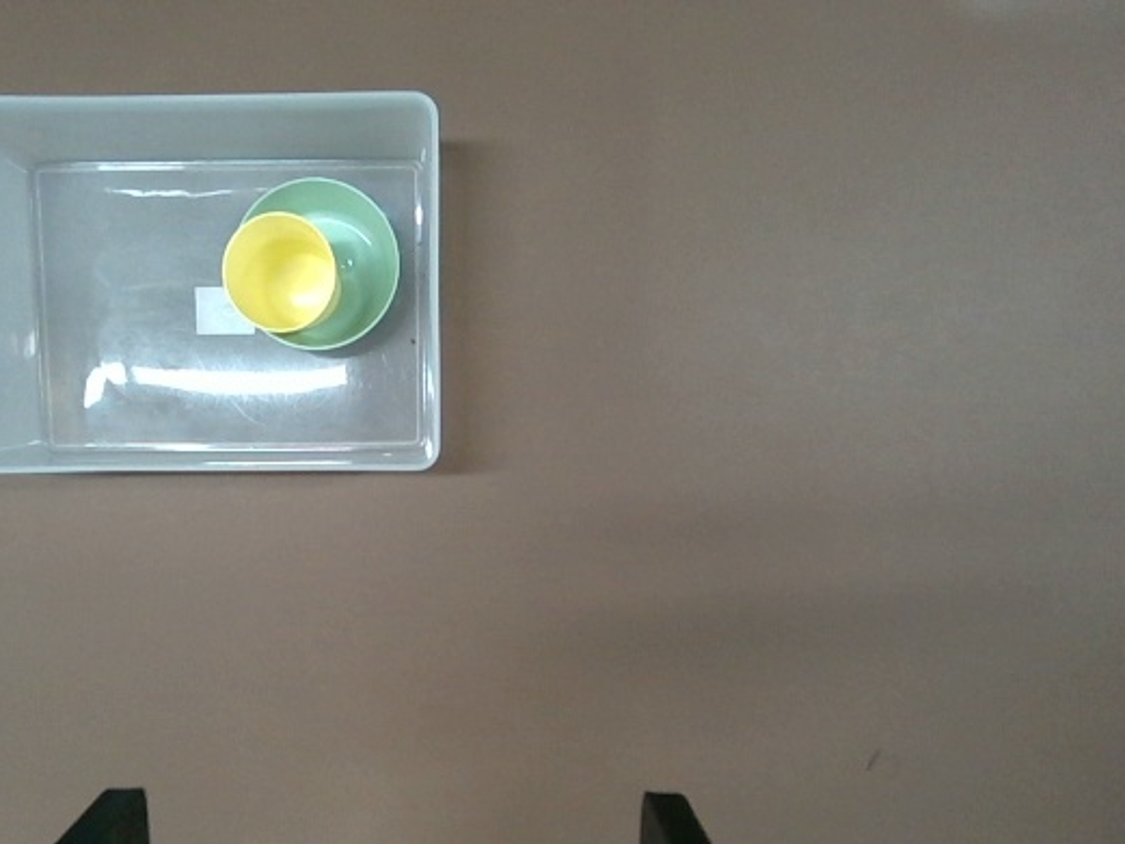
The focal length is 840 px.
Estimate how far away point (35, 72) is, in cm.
61.4
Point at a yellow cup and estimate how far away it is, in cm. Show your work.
Pixel: (279, 270)
Endpoints: (280, 212), (280, 331)
Span in the image = 331 - 212 = 119 px
Physical span ≈ 7.4 cm
Distance from the camera = focal length * physical span / span in the image = 840 * 7.4 / 119 = 52.2 cm
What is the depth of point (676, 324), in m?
0.637
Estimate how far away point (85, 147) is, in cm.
59.2
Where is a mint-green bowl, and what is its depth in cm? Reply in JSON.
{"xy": [357, 227], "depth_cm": 61.6}
